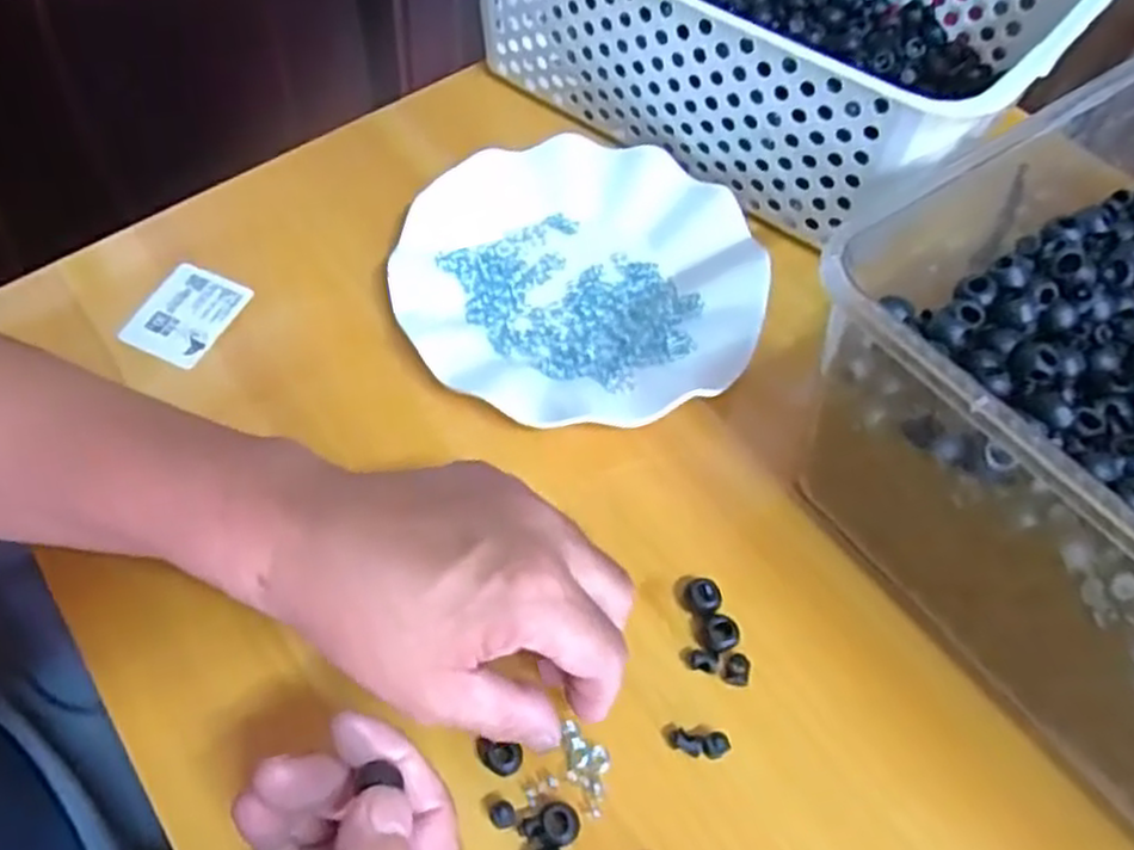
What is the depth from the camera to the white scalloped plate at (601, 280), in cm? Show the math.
Edges: (385, 280), (771, 280)
True span across the view ≈ 19.9 cm
Apparent span = 771 − 385 = 386 px
Focal length ≈ 890 px
Distance from the camera = focal length × true span / apparent span = 890 × 19.9 / 386 = 45.9 cm
